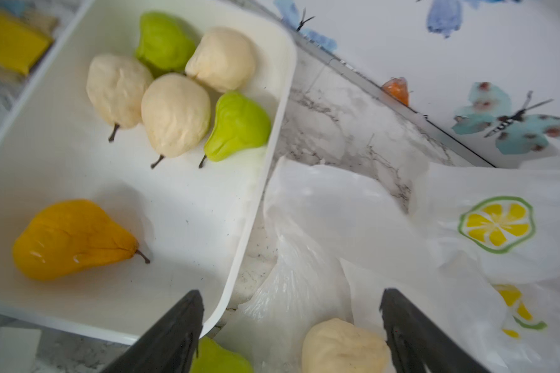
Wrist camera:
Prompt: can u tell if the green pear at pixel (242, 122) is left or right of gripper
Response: left

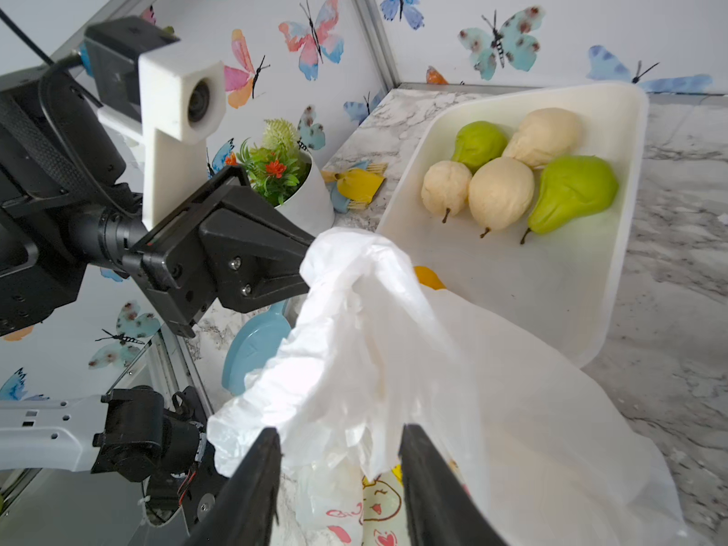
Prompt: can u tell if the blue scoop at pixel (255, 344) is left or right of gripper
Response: left

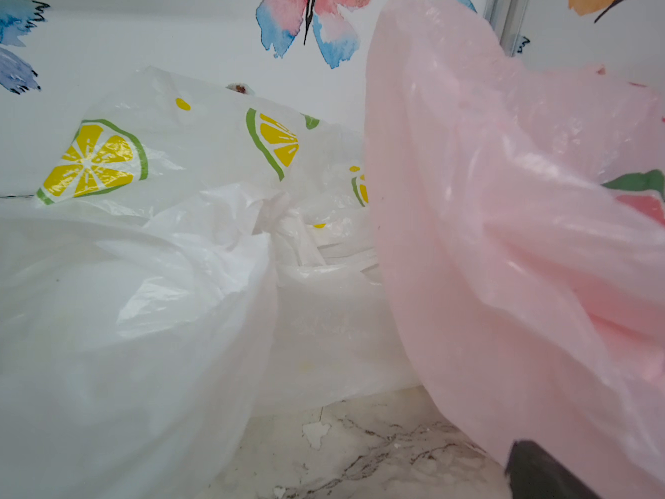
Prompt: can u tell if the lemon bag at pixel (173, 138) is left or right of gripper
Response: left

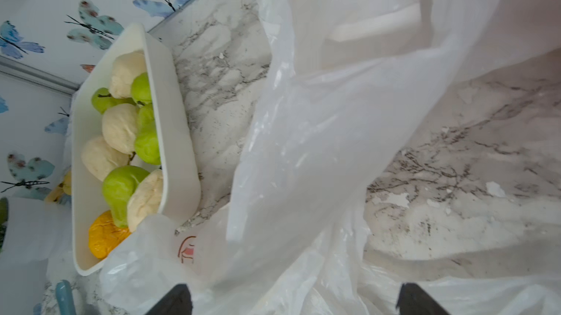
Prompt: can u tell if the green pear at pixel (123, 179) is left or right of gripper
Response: left

